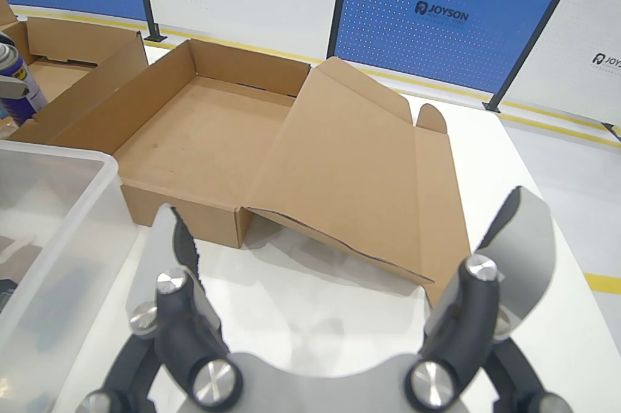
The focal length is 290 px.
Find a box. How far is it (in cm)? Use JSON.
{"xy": [208, 134], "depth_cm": 41.2}
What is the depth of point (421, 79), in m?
2.436
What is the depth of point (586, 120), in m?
2.567
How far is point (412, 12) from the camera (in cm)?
207.6
